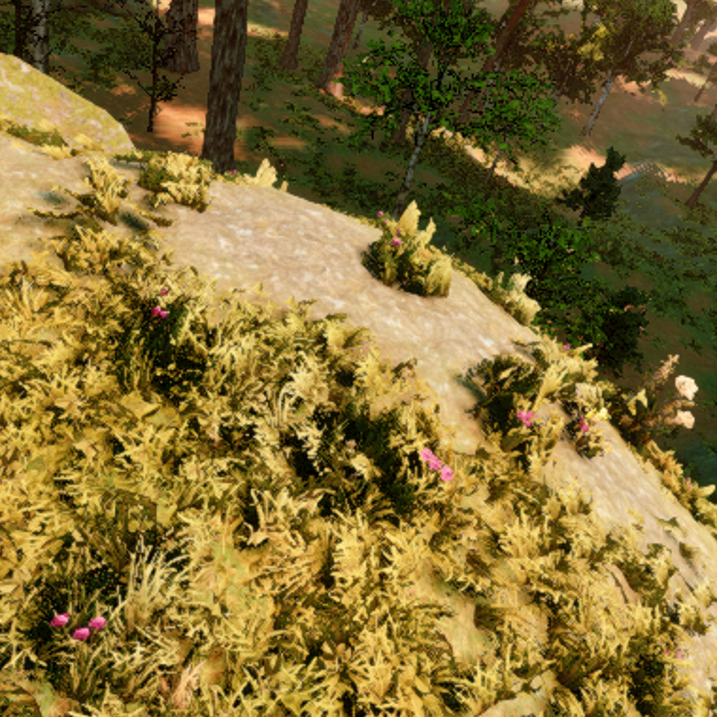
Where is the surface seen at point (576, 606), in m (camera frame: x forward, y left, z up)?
(3.35, -1.17, -1.29)

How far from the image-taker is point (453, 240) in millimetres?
19964

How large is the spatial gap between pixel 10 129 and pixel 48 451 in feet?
10.0

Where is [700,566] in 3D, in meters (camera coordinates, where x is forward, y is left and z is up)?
(4.43, -2.47, -1.46)

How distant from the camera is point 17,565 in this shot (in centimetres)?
246

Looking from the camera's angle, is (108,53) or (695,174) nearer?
(108,53)

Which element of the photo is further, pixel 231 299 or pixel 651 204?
pixel 651 204

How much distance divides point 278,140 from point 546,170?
1980 cm

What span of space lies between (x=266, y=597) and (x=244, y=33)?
17.7m

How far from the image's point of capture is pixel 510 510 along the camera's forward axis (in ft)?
11.6

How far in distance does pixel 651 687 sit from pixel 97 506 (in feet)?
8.91

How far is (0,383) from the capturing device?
113 inches

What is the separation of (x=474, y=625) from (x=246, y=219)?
3.10m

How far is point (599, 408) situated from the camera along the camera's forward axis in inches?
189

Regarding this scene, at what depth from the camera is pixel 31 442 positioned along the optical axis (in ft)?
9.06

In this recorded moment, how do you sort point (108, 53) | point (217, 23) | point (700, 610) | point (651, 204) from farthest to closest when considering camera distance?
point (651, 204) > point (108, 53) > point (217, 23) > point (700, 610)

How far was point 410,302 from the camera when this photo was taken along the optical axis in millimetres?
4528

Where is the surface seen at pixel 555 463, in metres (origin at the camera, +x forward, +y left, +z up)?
(3.96, -1.29, -0.65)

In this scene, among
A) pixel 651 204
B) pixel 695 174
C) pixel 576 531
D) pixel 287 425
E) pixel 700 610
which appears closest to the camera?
pixel 287 425

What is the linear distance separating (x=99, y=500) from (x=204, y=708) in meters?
0.93

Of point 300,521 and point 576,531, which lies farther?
point 576,531

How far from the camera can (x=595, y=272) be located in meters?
21.2

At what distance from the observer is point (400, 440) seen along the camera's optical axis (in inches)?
123
